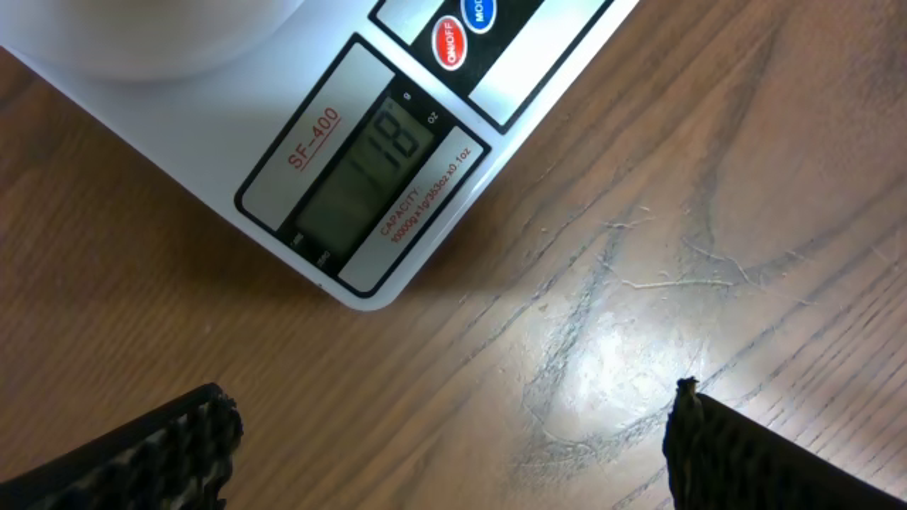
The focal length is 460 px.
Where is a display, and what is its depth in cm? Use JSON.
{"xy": [360, 169], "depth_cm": 15.1}
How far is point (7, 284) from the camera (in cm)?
17.8
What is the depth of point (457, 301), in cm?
17.7
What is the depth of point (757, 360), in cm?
17.9
